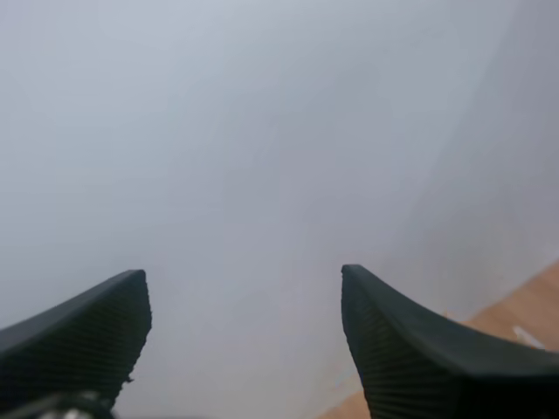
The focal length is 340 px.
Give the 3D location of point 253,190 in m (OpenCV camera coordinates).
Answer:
(-0.038, -0.021, 0.407)

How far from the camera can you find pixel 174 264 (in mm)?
417

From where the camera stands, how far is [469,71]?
416 millimetres

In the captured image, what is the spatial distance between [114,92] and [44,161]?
0.104 m

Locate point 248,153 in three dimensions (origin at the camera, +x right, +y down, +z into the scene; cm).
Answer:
(-4.3, -6.3, 39.0)

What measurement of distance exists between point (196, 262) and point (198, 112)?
0.181 m

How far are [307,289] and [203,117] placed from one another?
0.872ft

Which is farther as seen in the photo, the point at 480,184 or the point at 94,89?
the point at 480,184

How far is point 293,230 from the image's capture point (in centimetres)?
43.6

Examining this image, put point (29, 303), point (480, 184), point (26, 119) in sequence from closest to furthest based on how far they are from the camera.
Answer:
point (26, 119) → point (29, 303) → point (480, 184)

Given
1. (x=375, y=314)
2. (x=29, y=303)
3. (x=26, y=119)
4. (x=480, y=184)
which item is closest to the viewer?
(x=375, y=314)

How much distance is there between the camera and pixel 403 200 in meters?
0.462

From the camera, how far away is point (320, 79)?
378 mm

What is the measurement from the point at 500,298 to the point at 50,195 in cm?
68.1

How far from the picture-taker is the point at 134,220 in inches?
15.22

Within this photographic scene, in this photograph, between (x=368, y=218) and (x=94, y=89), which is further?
(x=368, y=218)

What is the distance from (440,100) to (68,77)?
41.5 cm

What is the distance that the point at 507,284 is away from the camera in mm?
594

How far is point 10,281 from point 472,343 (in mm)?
469

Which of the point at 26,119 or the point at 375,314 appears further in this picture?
the point at 26,119

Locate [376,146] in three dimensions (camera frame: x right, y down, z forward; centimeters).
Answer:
(11.3, -7.7, 42.2)

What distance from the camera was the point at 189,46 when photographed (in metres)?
0.341

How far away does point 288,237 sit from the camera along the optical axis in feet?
1.438
